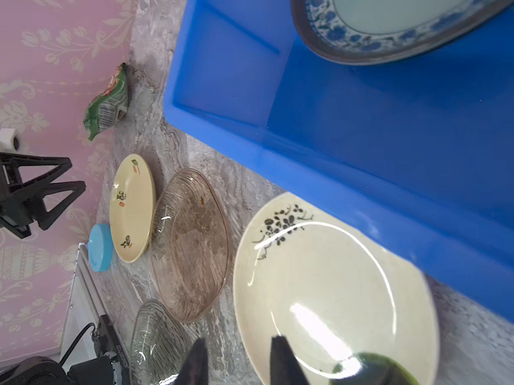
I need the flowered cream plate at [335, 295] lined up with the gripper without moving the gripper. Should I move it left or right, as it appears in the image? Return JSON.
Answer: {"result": "left"}
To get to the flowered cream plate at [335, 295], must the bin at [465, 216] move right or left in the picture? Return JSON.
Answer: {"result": "left"}
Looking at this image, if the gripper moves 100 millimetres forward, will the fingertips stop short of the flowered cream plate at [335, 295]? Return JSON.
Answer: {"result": false}
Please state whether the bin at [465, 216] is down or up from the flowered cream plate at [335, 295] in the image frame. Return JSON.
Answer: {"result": "up"}
